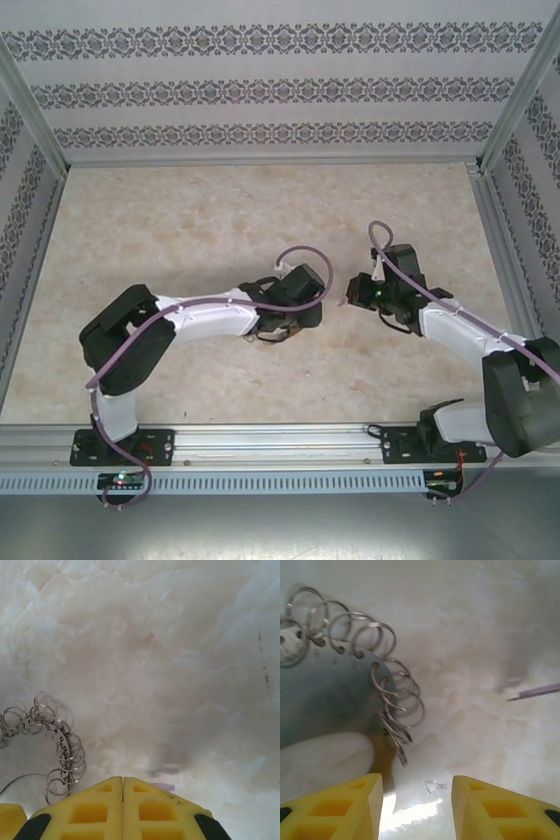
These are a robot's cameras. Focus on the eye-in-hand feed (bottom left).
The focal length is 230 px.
Operator: Which is the far one, the spot at (251, 698) or the spot at (153, 666)?
Robot: The more distant is the spot at (153, 666).
Operator: How far off is the spot at (185, 588) from the spot at (144, 727)?
Robot: Somewhere around 9.9 centimetres.
Operator: Does the spot at (238, 781) sit beyond the 6 centimetres mark from the camera? (yes/no)
Robot: yes
Operator: The spot at (219, 815): less than 10 centimetres from camera? (yes/no)
Robot: no
Operator: I'd like to know which is nearer the camera: the spot at (110, 812) or the spot at (144, 727).
Robot: The closer one is the spot at (110, 812).
